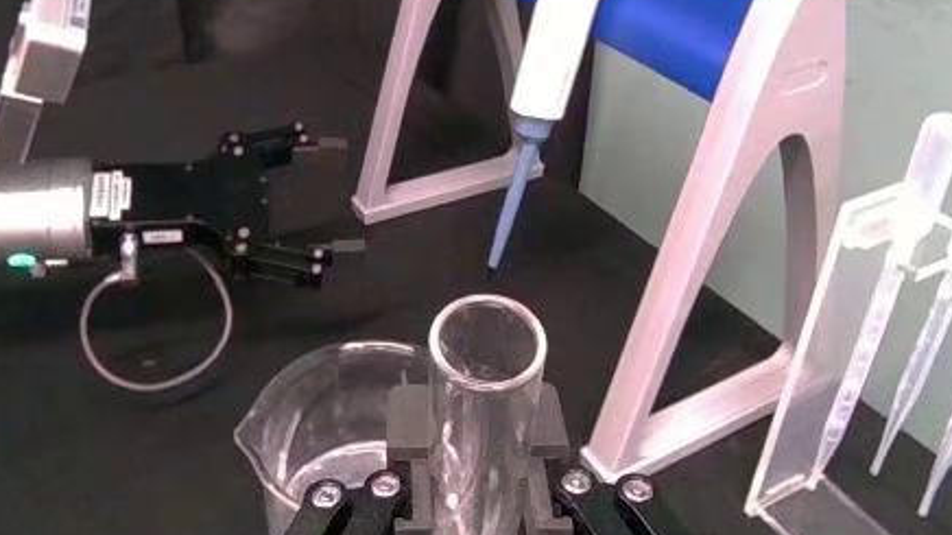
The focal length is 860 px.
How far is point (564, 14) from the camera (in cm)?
43.6
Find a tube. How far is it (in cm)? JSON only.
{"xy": [488, 343], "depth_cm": 14.5}
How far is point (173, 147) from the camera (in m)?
0.756
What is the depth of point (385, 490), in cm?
13.7
